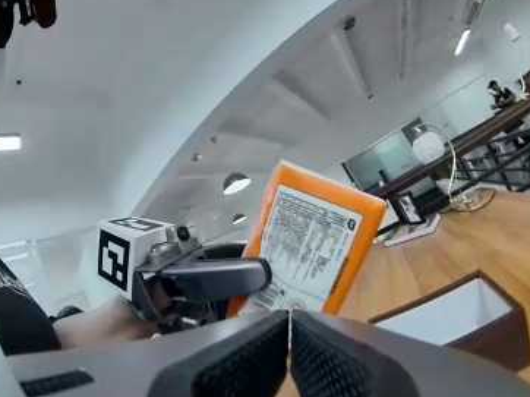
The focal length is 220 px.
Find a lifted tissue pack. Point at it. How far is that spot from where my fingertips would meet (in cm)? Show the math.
Where the fingertips would meet: at (272, 305), depth ≈ 10.7 cm
Lifted tissue pack: at (308, 233), depth ≈ 16.9 cm
Forward = object depth - fingertip depth = 16.9 - 10.7 = 6.2 cm
Right of the fingertips ≈ 2.4 cm
Down from the fingertips ≈ -2.8 cm
Distance = sqrt(forward^2 + right^2 + down^2) = sqrt(6.2^2 + 2.4^2 + (-2.8)^2) = 7.2 cm
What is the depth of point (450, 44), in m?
4.366
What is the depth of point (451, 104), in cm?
529.9
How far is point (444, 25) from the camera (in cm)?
356.5
